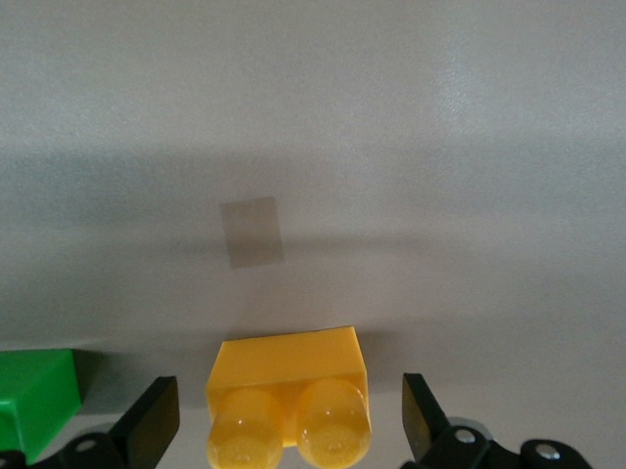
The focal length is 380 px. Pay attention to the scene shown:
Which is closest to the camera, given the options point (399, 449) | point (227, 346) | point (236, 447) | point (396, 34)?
point (236, 447)

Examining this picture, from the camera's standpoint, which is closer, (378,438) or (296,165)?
(296,165)

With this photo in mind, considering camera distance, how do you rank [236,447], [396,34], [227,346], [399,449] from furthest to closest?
1. [399,449]
2. [227,346]
3. [396,34]
4. [236,447]

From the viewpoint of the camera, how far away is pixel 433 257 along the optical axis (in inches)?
6.94

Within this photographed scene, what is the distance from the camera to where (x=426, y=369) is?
7.46 inches

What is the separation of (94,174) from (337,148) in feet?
0.343

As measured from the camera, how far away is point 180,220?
16.7 cm

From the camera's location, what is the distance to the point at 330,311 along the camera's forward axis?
18.0 centimetres

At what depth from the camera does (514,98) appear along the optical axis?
16.2 cm

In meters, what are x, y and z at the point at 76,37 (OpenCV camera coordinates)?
(-0.094, -0.079, 0.148)

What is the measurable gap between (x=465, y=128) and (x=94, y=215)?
16.6 centimetres

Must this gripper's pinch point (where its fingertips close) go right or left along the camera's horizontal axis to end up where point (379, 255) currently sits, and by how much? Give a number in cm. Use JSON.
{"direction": "right", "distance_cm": 3.9}

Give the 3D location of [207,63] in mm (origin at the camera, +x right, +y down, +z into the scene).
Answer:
(-44, -71, 153)

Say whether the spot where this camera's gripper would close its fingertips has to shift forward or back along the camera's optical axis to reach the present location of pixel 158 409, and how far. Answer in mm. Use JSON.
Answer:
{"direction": "back", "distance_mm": 32}

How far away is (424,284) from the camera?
0.588 feet

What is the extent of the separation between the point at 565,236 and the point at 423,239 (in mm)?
69

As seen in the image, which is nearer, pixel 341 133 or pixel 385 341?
pixel 341 133

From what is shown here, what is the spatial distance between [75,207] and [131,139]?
0.039 m

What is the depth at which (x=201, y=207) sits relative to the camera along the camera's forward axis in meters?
0.166

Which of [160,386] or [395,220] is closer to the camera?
[160,386]

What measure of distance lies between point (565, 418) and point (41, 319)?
267 mm

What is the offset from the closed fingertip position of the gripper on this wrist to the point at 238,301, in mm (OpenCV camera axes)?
(-26, -33, 13)

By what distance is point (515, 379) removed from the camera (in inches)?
7.61

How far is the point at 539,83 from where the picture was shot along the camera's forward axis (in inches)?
6.35

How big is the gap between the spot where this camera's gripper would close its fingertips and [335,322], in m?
0.034

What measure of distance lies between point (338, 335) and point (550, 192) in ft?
0.384

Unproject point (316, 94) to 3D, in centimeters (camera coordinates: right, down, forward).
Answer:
(0.0, -6.0, 15.8)
